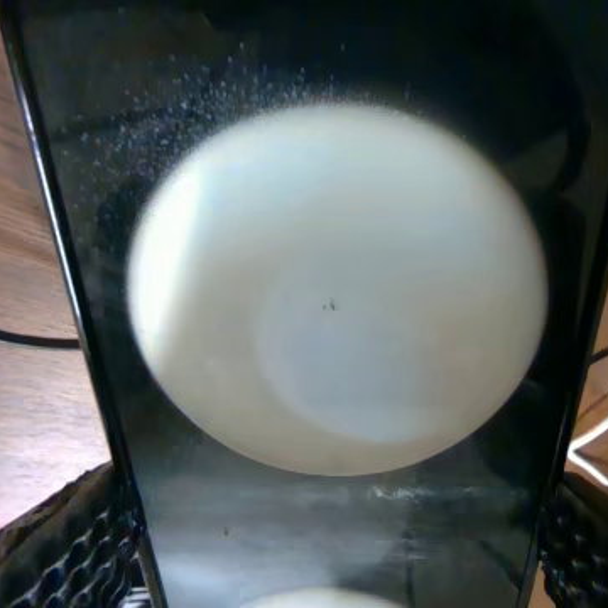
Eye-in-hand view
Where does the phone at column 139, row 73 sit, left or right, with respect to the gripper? left
